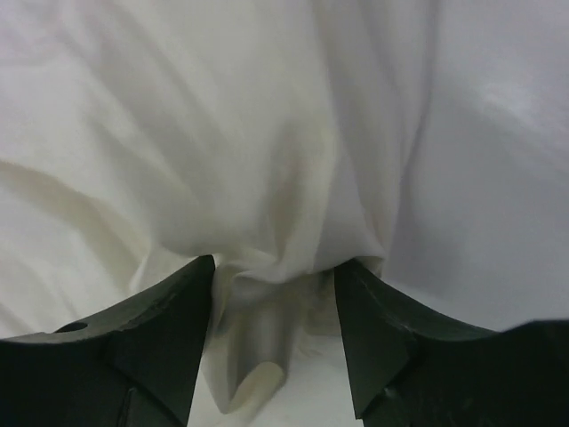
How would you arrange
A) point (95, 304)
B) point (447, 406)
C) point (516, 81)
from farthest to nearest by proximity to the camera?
point (95, 304) > point (516, 81) > point (447, 406)

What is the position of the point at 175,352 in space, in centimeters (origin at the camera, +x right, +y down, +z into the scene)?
(-3.1, 3.8, 9.7)

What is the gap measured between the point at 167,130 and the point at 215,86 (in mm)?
26

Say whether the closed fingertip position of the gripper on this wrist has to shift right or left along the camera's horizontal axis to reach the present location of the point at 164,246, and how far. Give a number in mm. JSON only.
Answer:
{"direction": "left", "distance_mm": 45}

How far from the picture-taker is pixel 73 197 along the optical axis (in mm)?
155

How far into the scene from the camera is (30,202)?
162mm

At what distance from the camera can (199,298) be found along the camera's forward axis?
123mm

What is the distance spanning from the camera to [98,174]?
0.144 meters

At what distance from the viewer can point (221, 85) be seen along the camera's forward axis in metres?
0.128

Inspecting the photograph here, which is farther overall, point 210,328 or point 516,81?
point 210,328

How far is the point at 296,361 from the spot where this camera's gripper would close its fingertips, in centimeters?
4.7

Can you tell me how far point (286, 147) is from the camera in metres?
0.125

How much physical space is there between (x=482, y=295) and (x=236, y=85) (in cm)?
12.5

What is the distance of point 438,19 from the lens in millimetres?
111

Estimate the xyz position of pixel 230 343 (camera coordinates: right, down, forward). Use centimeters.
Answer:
(-2.3, 5.3, 14.4)

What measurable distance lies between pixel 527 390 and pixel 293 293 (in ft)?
0.369

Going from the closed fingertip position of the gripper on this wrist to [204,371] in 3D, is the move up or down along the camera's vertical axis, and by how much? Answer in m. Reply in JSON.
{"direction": "down", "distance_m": 0.046}

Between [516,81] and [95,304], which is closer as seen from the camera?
[516,81]

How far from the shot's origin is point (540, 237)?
0.124m

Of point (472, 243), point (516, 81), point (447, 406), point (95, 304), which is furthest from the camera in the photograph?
point (95, 304)

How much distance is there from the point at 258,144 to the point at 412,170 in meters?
0.059

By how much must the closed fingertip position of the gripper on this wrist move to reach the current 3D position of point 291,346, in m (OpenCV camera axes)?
(0.007, 0.037, 0.003)

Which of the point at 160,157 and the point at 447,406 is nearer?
the point at 447,406

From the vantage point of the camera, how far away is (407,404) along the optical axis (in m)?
0.065

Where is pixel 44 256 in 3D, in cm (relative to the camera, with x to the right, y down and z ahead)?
(-11.7, 2.0, 16.9)
